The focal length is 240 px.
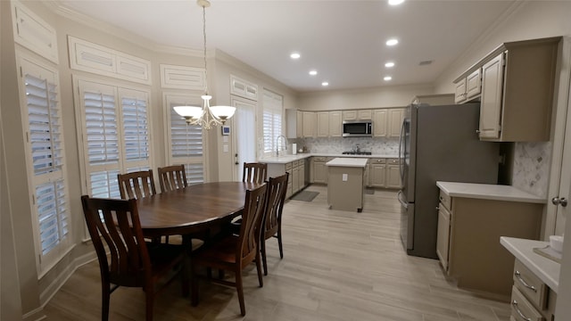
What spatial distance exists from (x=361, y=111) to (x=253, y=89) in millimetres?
3290

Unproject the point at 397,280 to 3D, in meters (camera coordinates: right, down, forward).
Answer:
(1.14, 1.22, 2.47)

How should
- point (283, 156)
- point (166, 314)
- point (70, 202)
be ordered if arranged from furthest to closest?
1. point (283, 156)
2. point (70, 202)
3. point (166, 314)

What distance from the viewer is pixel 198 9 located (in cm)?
261

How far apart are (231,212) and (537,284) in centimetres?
195

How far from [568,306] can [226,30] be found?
357 cm

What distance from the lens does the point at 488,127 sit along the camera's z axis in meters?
2.29

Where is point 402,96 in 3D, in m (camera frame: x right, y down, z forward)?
(3.14, -1.71, 6.47)

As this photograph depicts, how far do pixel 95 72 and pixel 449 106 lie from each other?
13.4 feet

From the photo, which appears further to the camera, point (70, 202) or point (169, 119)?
point (169, 119)

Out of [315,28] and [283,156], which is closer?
[315,28]

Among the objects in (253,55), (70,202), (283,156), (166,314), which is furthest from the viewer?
(283,156)

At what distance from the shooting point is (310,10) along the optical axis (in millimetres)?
2604

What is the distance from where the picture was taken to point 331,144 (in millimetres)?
7465

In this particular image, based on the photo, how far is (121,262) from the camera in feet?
5.71

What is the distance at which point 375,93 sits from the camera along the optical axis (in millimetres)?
6715

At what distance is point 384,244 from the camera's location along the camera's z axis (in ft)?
10.7

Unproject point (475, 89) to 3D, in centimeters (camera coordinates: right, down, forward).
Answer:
(202, -76, 258)

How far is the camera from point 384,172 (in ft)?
20.8

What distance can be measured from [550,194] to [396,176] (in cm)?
437

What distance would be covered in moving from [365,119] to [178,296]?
5998 millimetres

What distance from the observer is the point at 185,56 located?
148 inches

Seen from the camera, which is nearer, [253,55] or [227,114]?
[227,114]
